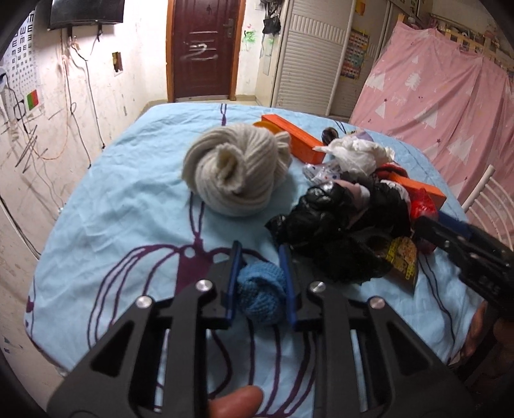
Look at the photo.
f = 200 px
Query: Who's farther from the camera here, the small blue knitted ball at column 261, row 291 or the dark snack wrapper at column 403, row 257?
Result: The dark snack wrapper.
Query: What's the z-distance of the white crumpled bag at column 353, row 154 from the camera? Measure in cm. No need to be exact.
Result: 15 cm.
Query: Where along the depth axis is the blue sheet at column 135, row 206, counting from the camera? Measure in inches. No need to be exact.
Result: 5 in.
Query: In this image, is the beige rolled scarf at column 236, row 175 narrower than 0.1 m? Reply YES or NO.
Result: YES.
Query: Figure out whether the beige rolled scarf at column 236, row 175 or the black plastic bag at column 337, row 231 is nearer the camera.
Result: The black plastic bag.
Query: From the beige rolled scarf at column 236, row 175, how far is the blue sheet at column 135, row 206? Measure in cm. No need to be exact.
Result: 9 cm.
